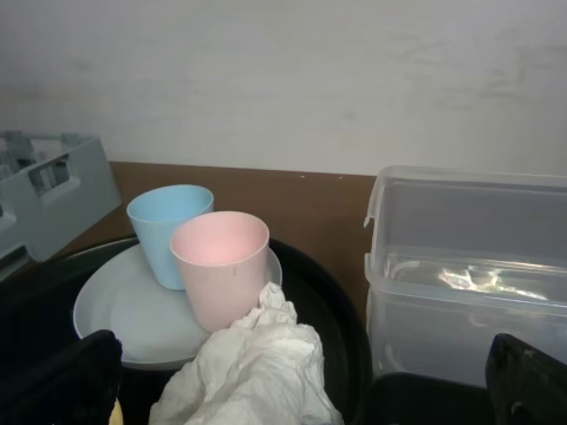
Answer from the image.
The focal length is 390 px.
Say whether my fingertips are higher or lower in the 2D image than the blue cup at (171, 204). Lower.
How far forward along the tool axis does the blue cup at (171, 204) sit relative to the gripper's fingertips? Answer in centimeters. 28.3 centimeters.
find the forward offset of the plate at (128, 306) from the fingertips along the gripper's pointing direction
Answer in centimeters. 21.7 centimeters.
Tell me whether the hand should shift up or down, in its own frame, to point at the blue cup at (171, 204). Down.
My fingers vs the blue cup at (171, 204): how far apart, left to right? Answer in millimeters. Left 133 millimeters.
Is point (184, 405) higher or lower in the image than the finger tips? Lower.
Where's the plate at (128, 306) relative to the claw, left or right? Left.
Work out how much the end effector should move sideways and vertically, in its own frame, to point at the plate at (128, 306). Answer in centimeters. Left 16.4 centimeters, down 15.9 centimeters.
